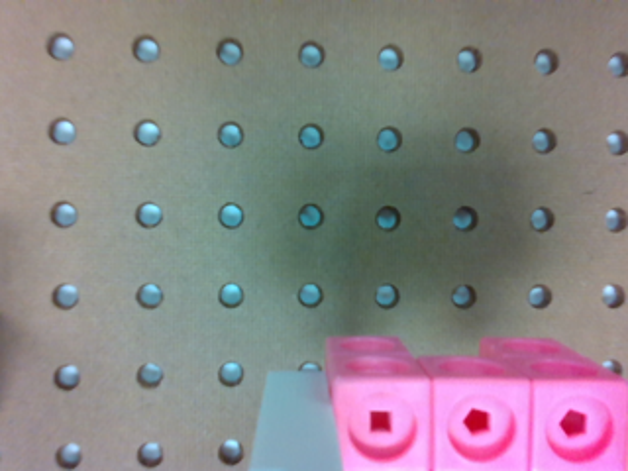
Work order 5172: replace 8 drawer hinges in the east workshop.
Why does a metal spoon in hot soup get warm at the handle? Heat travels along the metal by conduction.
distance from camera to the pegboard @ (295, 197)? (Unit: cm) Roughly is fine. around 19 cm
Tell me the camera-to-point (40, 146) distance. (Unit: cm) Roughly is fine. around 18 cm
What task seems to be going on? Moving or placing joined toy cubes
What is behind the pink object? A board with rows of round holes is behind the pink object.
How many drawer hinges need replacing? The work order calls for 8 drawer hinges to be replaced.
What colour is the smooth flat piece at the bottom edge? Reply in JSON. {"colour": "grey"}
